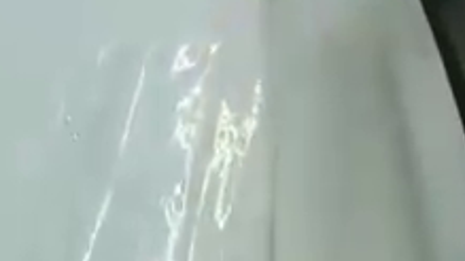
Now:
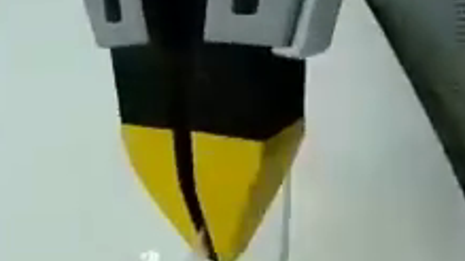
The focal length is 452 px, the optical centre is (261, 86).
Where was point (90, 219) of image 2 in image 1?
[61, 41]
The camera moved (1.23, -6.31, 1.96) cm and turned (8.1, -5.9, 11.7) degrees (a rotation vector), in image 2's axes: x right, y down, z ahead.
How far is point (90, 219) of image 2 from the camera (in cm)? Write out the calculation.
In image 1: (61, 41)
Lens distortion: too large to triangulate
Estimated depth: about 32.5 cm
